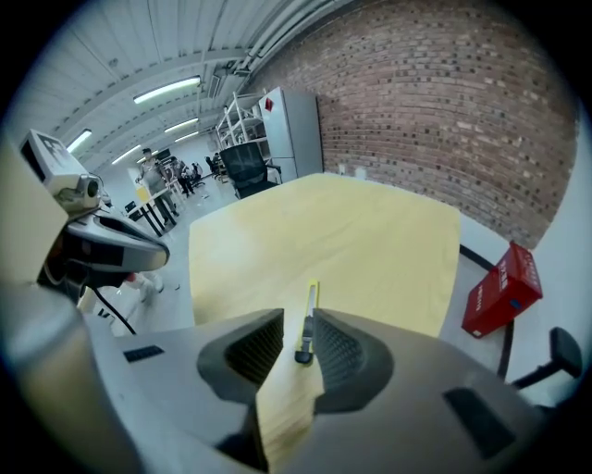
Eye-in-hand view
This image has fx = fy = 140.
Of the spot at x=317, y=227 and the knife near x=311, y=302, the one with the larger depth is the spot at x=317, y=227.
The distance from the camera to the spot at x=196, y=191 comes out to 169 inches.
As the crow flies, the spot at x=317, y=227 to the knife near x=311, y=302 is 6 inches.
